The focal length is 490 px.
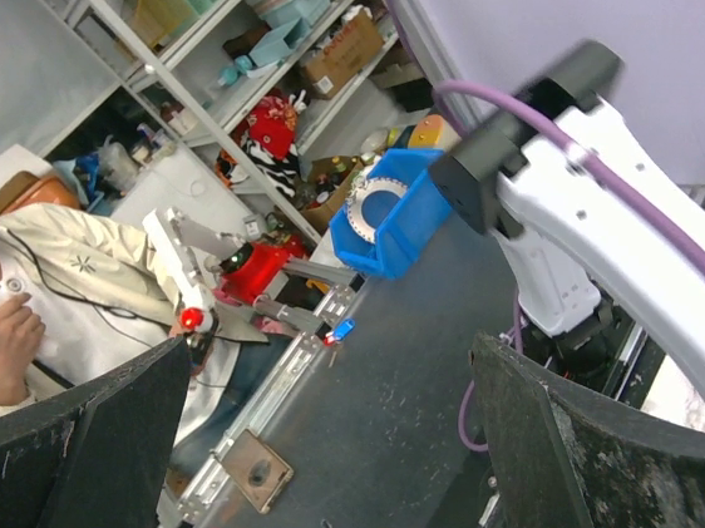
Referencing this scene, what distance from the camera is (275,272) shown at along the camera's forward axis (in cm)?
114.3

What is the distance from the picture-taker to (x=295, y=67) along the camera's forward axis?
2262 mm

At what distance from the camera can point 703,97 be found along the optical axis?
0.568m

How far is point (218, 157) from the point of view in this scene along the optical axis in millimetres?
2339

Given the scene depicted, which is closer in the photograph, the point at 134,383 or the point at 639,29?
the point at 134,383

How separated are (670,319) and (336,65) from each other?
2.240m

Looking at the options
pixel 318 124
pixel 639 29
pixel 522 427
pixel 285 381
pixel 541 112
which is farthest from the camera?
pixel 318 124

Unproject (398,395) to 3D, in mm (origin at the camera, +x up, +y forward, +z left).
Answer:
(-199, 737, -69)

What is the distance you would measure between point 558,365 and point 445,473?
0.195 m

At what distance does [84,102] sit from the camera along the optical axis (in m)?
2.280

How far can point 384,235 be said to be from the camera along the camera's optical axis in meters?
0.848

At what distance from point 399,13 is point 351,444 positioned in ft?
2.031

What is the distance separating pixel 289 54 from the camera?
2.073 meters

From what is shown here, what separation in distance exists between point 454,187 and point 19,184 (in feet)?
6.844

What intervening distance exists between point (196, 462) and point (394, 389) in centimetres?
51.0

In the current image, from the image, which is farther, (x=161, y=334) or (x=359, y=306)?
(x=161, y=334)

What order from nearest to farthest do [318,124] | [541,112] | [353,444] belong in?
[541,112], [353,444], [318,124]

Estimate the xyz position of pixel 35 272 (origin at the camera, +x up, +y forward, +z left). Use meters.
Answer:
(-0.017, 0.939, 0.611)

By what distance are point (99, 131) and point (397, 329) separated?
2.114 m

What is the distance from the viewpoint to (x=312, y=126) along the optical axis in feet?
7.221

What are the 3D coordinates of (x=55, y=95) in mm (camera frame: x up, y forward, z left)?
(754, 2206, 1332)

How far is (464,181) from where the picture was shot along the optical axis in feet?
0.890

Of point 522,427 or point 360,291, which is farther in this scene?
point 360,291
